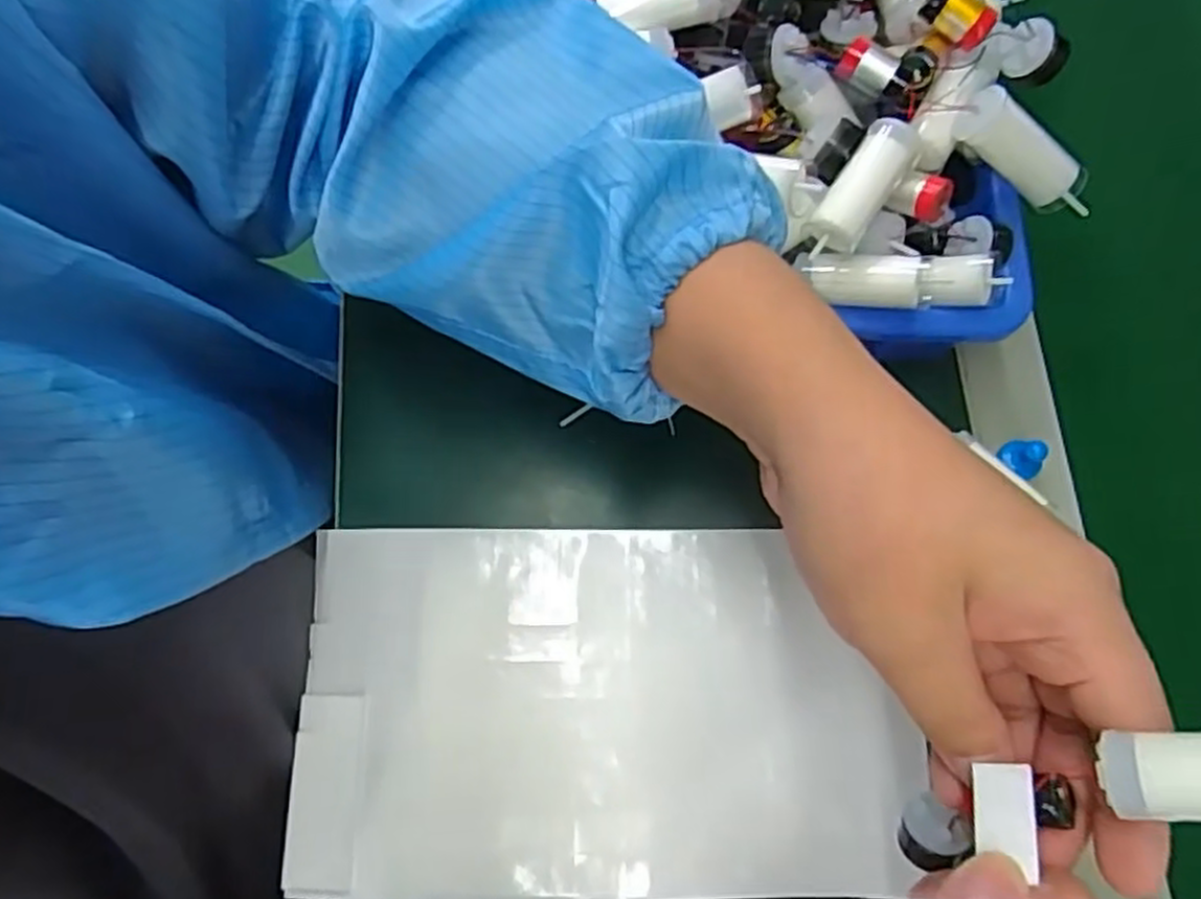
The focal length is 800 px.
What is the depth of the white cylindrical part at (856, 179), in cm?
30.6
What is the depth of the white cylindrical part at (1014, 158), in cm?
30.6
